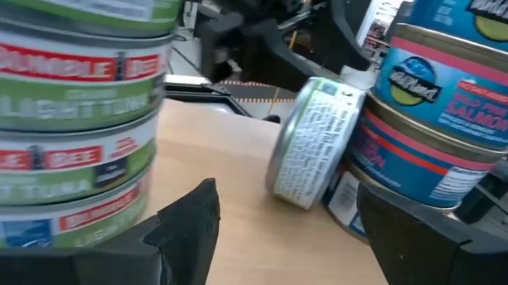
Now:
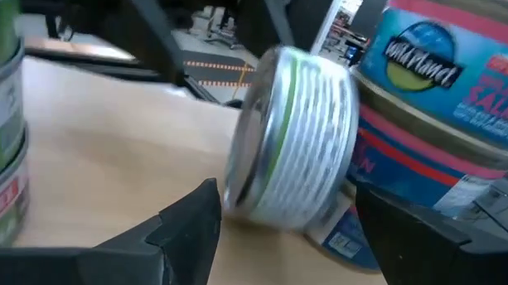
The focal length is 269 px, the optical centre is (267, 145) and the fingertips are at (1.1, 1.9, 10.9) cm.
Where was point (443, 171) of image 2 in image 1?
[435, 163]
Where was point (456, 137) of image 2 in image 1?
[442, 138]
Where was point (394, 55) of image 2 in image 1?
[395, 80]
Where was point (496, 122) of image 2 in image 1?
[471, 125]
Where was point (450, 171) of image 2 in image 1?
[441, 163]
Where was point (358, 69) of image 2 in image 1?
[371, 89]
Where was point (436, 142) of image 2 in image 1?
[426, 141]
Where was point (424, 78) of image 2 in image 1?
[416, 96]
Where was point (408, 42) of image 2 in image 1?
[404, 71]
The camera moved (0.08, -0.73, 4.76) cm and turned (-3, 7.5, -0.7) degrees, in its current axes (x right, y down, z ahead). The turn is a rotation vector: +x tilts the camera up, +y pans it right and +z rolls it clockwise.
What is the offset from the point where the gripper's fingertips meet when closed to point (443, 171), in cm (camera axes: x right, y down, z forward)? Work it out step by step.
In image 1: (435, 163)
Lens distortion: small
Without the rotation = (435, 163) rotated by (3, -7.5, 0.7) degrees = (389, 150)
Shift in x = 389 - 443 = -54 px
Pixels from centre = 389 - 267 = 122 px
Depth = (focal length * move right - pixels from centre * move ahead) / shift = (269 * 0.08 - 122 * 4.76) / (-54) = (21.52 - 580.72) / (-54) = -559.2 / (-54) = 10.4 cm
Right of the camera = (x - centre x) * depth / focal length = (443 - 267) * 10.4 / 269 = 6.8 cm
Down from the camera = (y - centre y) * depth / focal length = (171 - 145) * 10.4 / 269 = 1.0 cm
From the fingertips = (right, down, depth) - fingertips = (6.8, 1.0, 10.4) - (1.1, 1.9, 10.9) = (5.7, -0.9, -0.5) cm
Would closing now pinch that exact spot? no
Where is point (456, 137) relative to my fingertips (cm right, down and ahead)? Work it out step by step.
In image 1: (442, 138)
Lens distortion: small
Without the rotation = (442, 138) rotated by (3, -7.5, 0.7) degrees = (396, 127)
Shift in x = 396 - 456 = -60 px
Pixels from centre = 396 - 267 = 129 px
Depth = (focal length * move right - pixels from centre * move ahead) / shift = (269 * 0.08 - 129 * 4.76) / (-60) = (21.52 - 614.04) / (-60) = -592.52 / (-60) = 9.9 cm
Right of the camera = (x - centre x) * depth / focal length = (456 - 267) * 9.9 / 269 = 7.0 cm
Down from the camera = (y - centre y) * depth / focal length = (137 - 145) * 9.9 / 269 = -0.3 cm
From the fingertips = (right, down, depth) - fingertips = (7.0, -0.3, 9.9) - (1.1, 1.9, 10.9) = (5.9, -2.2, -1.0) cm
Would closing now pinch that exact spot? no
